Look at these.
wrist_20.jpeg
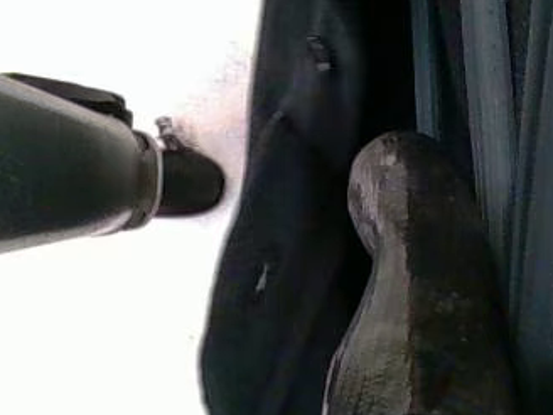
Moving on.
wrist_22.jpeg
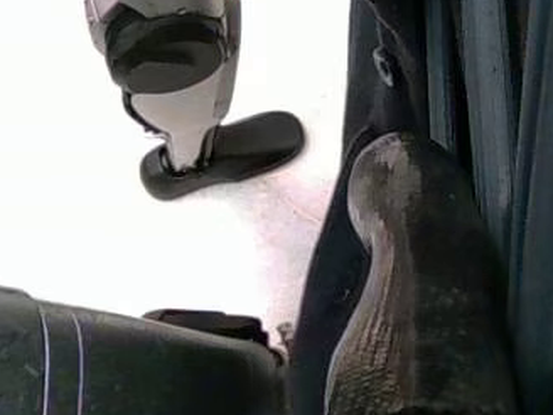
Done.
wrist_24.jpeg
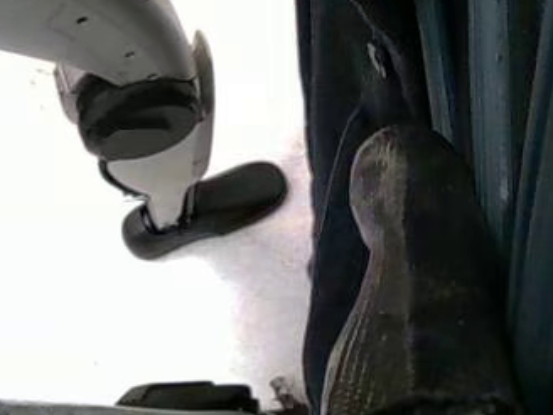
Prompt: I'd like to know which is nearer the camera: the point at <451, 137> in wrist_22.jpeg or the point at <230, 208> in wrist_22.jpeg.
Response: The nearer one is the point at <451, 137> in wrist_22.jpeg.

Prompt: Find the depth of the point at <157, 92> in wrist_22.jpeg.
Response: Maybe 45.7 cm.

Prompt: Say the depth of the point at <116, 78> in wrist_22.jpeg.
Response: About 43.1 cm from the camera.

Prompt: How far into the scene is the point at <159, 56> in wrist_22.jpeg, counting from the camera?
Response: Roughly 41.9 cm from the viewpoint.

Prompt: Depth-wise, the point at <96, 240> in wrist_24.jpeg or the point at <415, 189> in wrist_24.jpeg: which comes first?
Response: The point at <415, 189> in wrist_24.jpeg is closer to the camera.

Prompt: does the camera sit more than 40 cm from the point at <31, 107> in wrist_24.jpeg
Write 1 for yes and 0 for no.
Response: 1

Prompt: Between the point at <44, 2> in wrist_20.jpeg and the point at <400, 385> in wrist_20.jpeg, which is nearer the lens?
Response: The point at <400, 385> in wrist_20.jpeg is closer.

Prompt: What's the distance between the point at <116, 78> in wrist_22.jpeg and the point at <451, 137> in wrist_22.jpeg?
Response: About 36.0 cm apart.

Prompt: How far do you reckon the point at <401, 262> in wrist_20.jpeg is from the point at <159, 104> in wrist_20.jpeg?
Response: The distance is about 62.8 cm.

